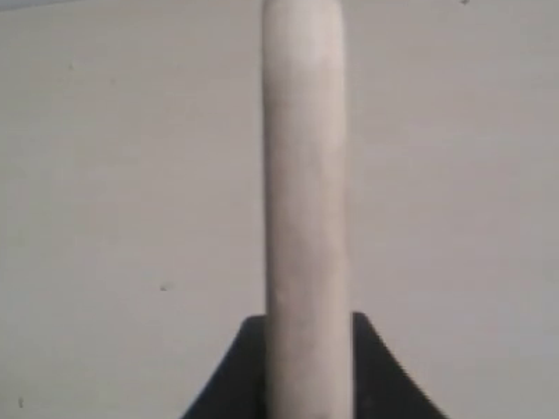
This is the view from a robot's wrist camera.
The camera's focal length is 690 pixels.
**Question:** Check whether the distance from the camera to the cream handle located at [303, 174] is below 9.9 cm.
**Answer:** yep

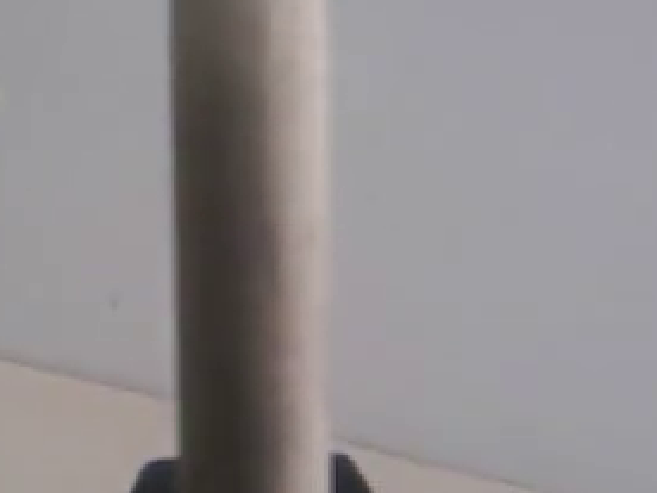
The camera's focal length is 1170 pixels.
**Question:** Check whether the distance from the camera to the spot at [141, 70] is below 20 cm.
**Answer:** nope

